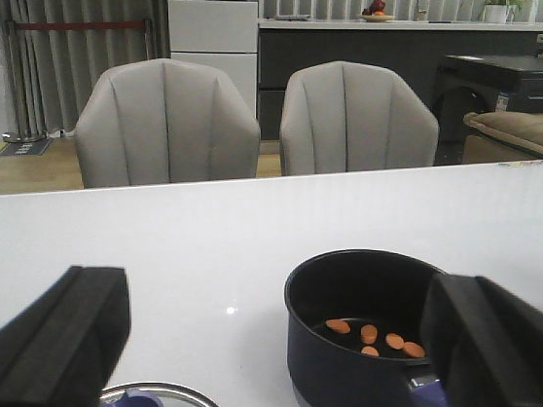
Q: distance between the spot at pixel [271, 402] and the spot at pixel [224, 279] (metres)? Use a full sentence. -> From the spot at pixel [271, 402] to the spot at pixel [224, 279] it is 0.206 meters.
What is the depth value of the spot at pixel [489, 270] (metres)? Use a full sentence. -> The spot at pixel [489, 270] appears at a camera distance of 0.648 meters.
How far is the spot at pixel [103, 88] from the spot at pixel [58, 377] (metres)? Use a full sentence. -> The estimated distance from the spot at pixel [58, 377] to the spot at pixel [103, 88] is 1.305 meters.
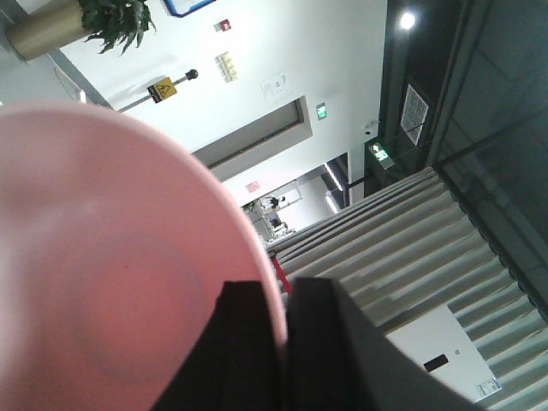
Q: distance between the spot at pixel [110, 303] and the spot at pixel [508, 293] (metres)? Use a full sentence. -> From the spot at pixel [110, 303] to the spot at pixel [508, 293] it is 3.749 meters.
What is the depth value of the spot at pixel [295, 339] (metres)? Use a full sentence. -> The spot at pixel [295, 339] appears at a camera distance of 0.096 meters.
How far is the spot at pixel [78, 177] from the spot at pixel [295, 339] (metres)? Use a full sentence. -> The estimated distance from the spot at pixel [295, 339] to the spot at pixel [78, 177] is 0.093 meters.
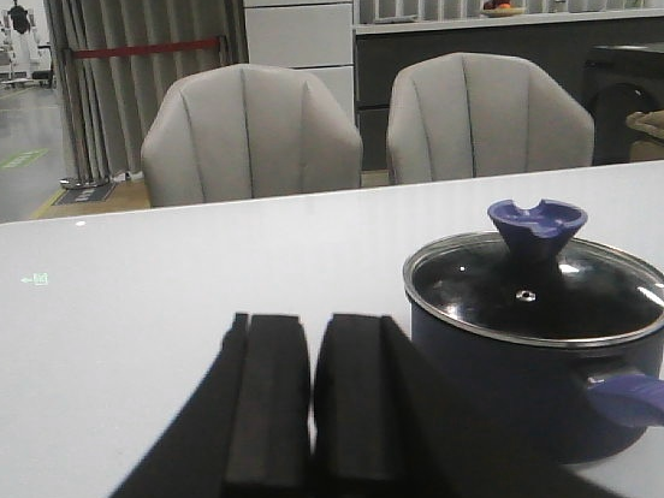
Q: distance between the spot at pixel [295, 438] and the spot at pixel [507, 106] (metres)? Use a full sentence. -> From the spot at pixel [295, 438] to the spot at pixel [507, 106] it is 1.437 meters.
What is the depth value of the spot at pixel [463, 321] (metres)? Use a full sentence. -> The spot at pixel [463, 321] appears at a camera distance of 0.353 meters.
How far is the spot at pixel [117, 308] from the spot at pixel [119, 238] (metres)? Use a full sentence. -> The estimated distance from the spot at pixel [119, 238] to the spot at pixel [117, 308] is 0.205 meters.
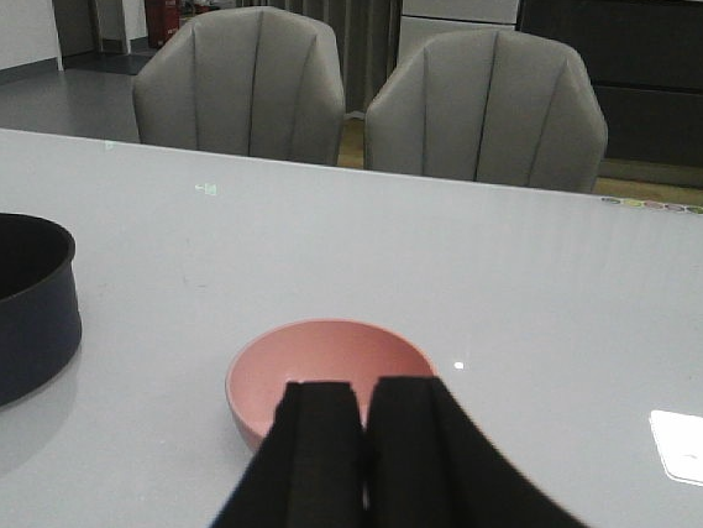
Q: distance between the spot at pixel [604, 276] and the spot at pixel [225, 17] (metres)? Use a full sentence. -> From the spot at pixel [604, 276] to the spot at pixel [225, 17] it is 1.086 meters.
What is the depth value of the spot at pixel [106, 225] (metres)? Use a full sentence. -> The spot at pixel [106, 225] appears at a camera distance of 0.712 meters.
How far is the spot at pixel [99, 217] from the spot at pixel [530, 361] (metres)? Use a full sentence. -> The estimated distance from the spot at pixel [530, 361] to the spot at pixel [99, 217] is 0.521 meters.
